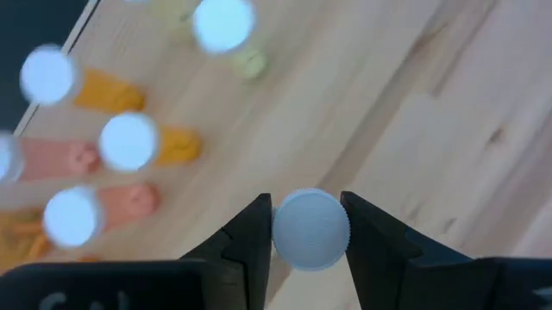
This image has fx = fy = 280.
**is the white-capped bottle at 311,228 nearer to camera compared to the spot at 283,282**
Yep

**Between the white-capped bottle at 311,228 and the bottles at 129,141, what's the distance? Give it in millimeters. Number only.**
90

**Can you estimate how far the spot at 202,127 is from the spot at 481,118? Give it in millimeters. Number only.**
209

